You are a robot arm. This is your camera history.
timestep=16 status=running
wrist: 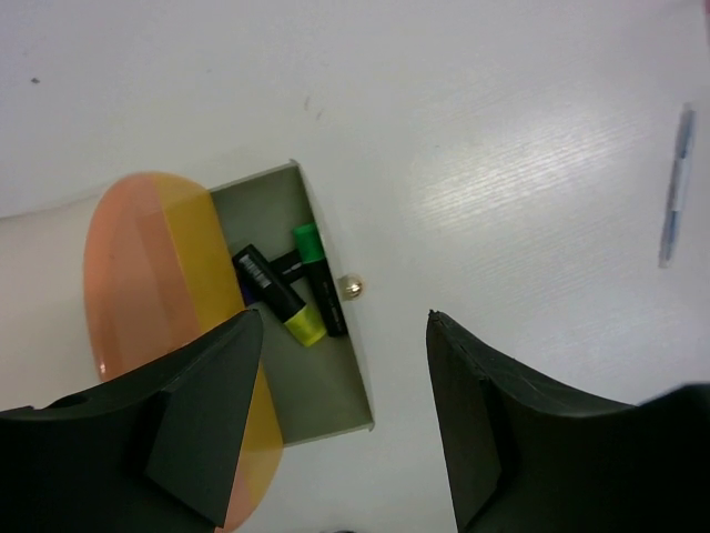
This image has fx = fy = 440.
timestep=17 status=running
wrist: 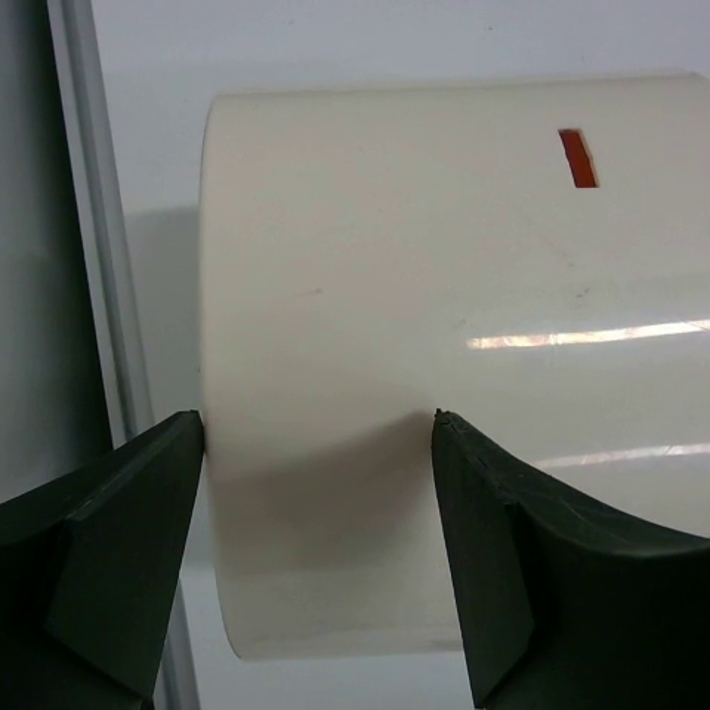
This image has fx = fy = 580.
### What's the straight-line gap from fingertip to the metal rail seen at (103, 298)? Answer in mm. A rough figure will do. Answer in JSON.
{"value_mm": 304}

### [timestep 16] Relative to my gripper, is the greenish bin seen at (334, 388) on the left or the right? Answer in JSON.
{"value": "left"}

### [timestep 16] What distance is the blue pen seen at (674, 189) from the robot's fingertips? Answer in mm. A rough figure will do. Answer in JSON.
{"value_mm": 404}

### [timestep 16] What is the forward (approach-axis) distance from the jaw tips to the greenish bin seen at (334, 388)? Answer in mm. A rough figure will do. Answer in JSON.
{"value_mm": 82}

